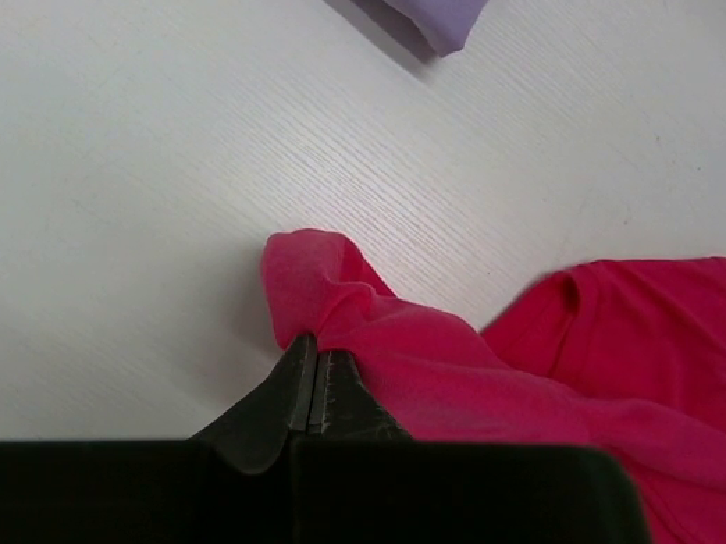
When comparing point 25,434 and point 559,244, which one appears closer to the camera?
point 25,434

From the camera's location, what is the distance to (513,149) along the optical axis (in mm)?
340

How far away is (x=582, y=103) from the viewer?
13.84 inches

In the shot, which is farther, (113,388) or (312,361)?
(113,388)

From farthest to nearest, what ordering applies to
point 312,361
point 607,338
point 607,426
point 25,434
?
1. point 607,338
2. point 607,426
3. point 25,434
4. point 312,361

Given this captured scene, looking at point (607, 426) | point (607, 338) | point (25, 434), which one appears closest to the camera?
point (25, 434)

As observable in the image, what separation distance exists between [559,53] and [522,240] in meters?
0.120

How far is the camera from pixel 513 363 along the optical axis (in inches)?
12.90

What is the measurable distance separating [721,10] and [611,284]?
0.204m

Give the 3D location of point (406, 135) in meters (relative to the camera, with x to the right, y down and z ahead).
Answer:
(0.026, -0.080, 0.325)

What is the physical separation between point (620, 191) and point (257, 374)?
0.256 m

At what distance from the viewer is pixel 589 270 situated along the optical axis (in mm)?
342

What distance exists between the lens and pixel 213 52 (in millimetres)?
301

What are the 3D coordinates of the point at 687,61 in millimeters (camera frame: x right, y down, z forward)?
(214, -138, 369)

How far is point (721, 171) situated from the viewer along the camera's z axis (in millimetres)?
375

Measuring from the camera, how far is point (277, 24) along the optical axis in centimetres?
30.9

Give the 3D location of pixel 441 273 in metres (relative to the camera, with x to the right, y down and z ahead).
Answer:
(0.047, 0.001, 0.329)

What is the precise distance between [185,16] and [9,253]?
0.159 m

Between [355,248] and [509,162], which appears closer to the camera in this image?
[355,248]

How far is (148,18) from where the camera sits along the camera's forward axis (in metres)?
0.294

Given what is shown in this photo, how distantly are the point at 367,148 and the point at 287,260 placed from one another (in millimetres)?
90

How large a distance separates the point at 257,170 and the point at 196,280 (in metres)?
0.070

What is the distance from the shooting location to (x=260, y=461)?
67 millimetres
